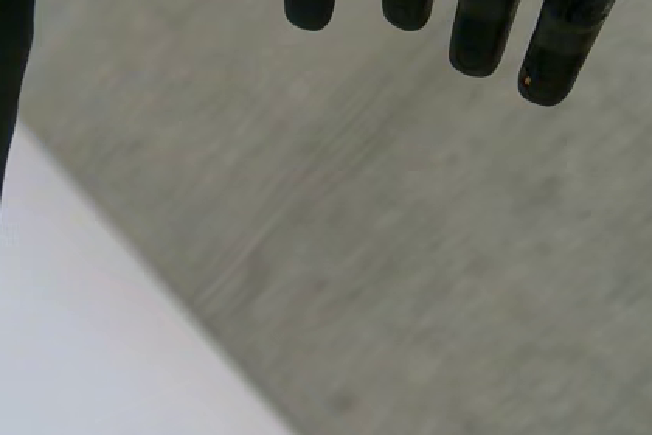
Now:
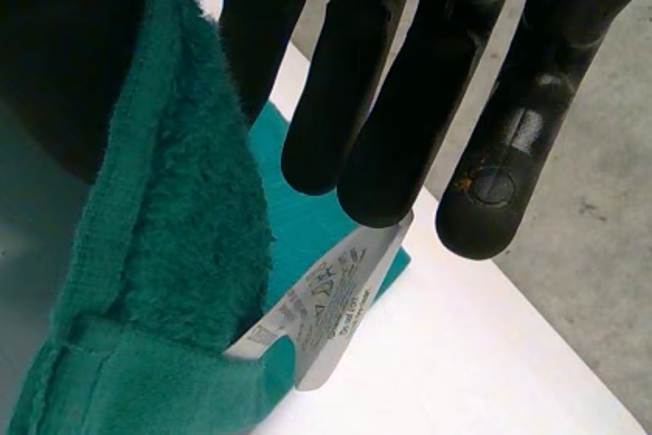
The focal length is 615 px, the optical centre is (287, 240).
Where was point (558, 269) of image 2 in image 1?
out of view
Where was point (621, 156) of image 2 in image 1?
out of view
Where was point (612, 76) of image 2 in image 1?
[503, 402]
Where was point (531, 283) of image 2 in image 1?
out of view
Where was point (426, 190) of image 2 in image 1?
out of view
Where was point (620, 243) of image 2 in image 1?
out of view
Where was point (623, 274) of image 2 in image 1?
out of view
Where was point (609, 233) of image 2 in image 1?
out of view
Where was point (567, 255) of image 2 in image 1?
out of view
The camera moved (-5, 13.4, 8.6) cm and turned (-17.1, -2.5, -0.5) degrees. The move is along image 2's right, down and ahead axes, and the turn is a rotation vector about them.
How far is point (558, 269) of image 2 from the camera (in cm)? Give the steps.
Same point in image 1: out of view, so can't triangulate
Depth ≈ 64.5 cm
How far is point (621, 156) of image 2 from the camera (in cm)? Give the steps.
Same point in image 1: out of view, so can't triangulate
Depth ≈ 59.5 cm
